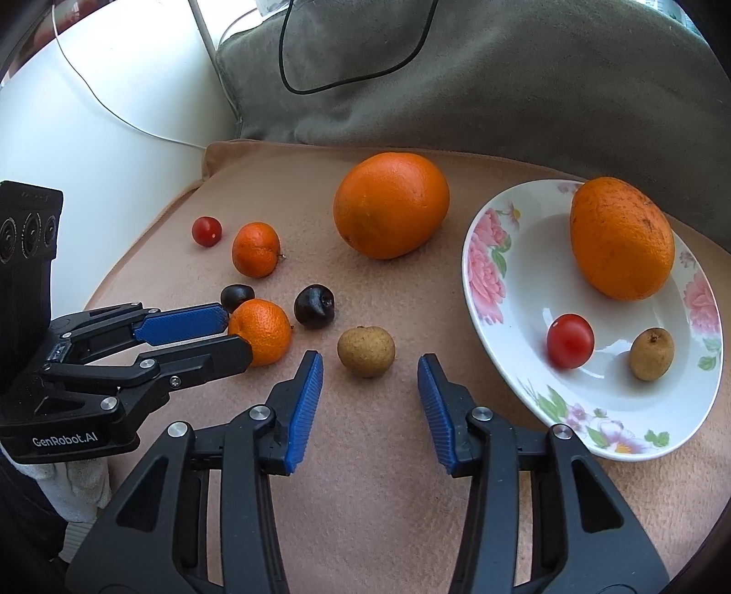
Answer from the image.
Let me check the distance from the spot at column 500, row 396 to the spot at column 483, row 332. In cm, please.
3.9 centimetres
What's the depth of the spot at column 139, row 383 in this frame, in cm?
7.4 centimetres
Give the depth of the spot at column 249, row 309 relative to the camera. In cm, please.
13.9 centimetres
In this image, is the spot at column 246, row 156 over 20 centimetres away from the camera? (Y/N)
Y
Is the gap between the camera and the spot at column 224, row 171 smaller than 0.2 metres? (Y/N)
N
